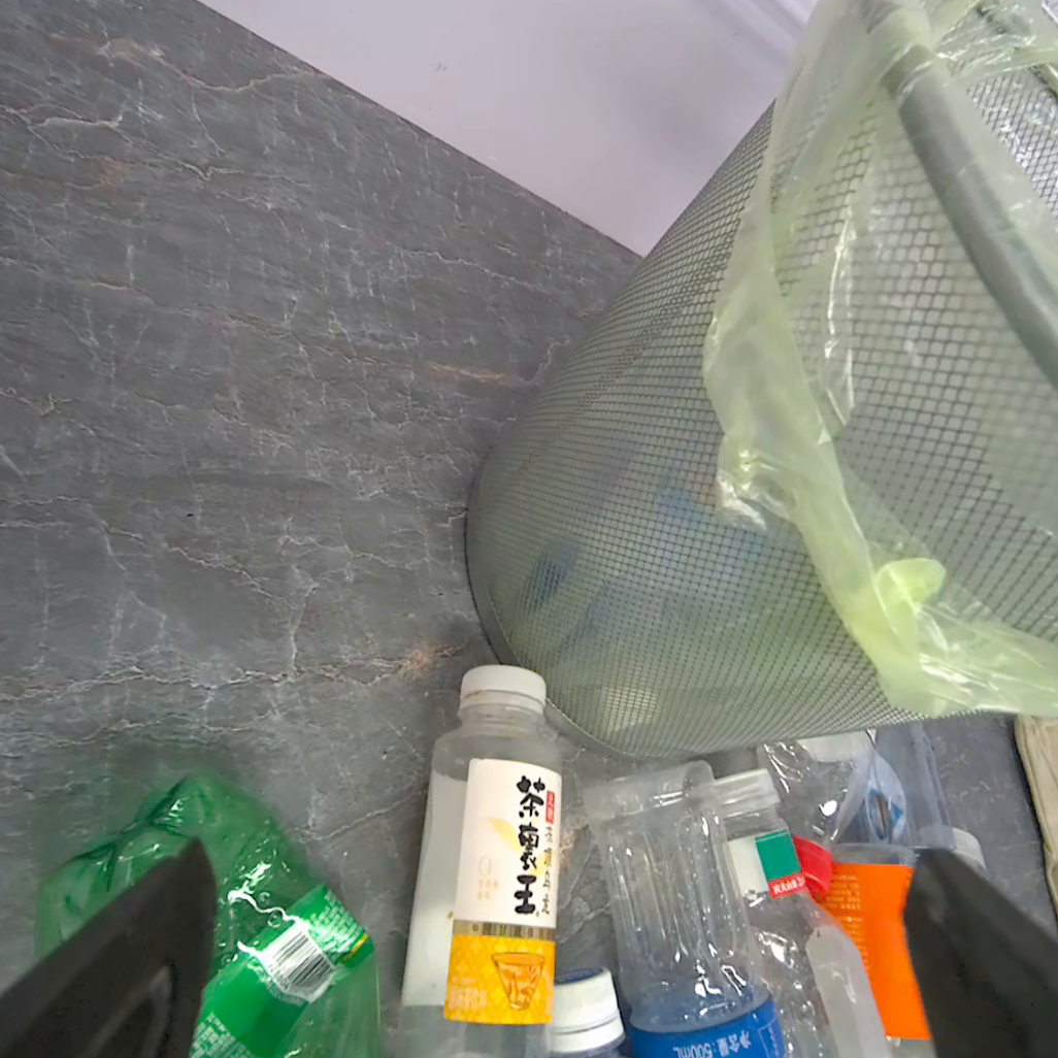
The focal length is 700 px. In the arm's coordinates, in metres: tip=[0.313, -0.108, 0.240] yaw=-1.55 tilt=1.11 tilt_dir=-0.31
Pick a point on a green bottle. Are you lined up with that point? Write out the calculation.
Green bottle: at (289, 964)
Spot straight below the gripper: (201, 940)
Offset right in the picture ≈ 0.027 m
Offset up in the picture ≈ -0.008 m
Picture right, in the arm's axes = (cos(yaw), sin(yaw)) = (cos(-1.55), sin(-1.55)) = (0.021, -1.000)
Picture up, in the arm's axes = (-sin(yaw), cos(yaw)) = (1.000, 0.021)
Move = offset right × picture right + offset up × picture up = 0.027 × (0.021, -1.000) + (-0.008) × (1.000, 0.021) = (-0.007, -0.027) m
New position = tip + move = (0.313, -0.108) + (-0.007, -0.027) = (0.306, -0.135) m
Length of the move = √((-0.007)² + (-0.027)²) = 0.028 m
Lined up (within 0.02 m)? 0.028 ≥ 0.02, so no
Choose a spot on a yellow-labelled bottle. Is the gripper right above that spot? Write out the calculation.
Yellow-labelled bottle: at (493, 890)
Spot straight below the gripper: (201, 940)
Offset right in the picture ≈ 0.090 m
Offset up in the picture ≈ 0.014 m
Picture right, in the arm's axes = (cos(yaw), sin(yaw)) = (cos(-1.55), sin(-1.55)) = (0.021, -1.000)
Picture up, in the arm's axes = (-sin(yaw), cos(yaw)) = (1.000, 0.021)
Move = offset right × picture right + offset up × picture up = 0.090 × (0.021, -1.000) + 0.014 × (1.000, 0.021) = (0.016, -0.090) m
New position = tip + move = (0.313, -0.108) + (0.016, -0.090) = (0.329, -0.198) m
Length of the move = √(0.016² + (-0.090)²) = 0.091 m
Lined up (within 0.02 m)? 0.091 ≥ 0.02, so no
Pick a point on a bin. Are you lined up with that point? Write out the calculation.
Bin: at (877, 431)
Spot straight below the gripper: (201, 940)
Offset right in the picture ≈ 0.095 m
Offset up in the picture ≈ 0.101 m
Picture right, in the arm's axes = (cos(yaw), sin(yaw)) = (cos(-1.55), sin(-1.55)) = (0.021, -1.000)
Picture up, in the arm's axes = (-sin(yaw), cos(yaw)) = (1.000, 0.021)
Move = offset right × picture right + offset up × picture up = 0.095 × (0.021, -1.000) + 0.101 × (1.000, 0.021) = (0.103, -0.093) m
New position = tip + move = (0.313, -0.108) + (0.103, -0.093) = (0.416, -0.201) m
Length of the move = √(0.103² + (-0.093)²) = 0.139 m
Lined up (within 0.02 m)? 0.139 ≥ 0.02, so no
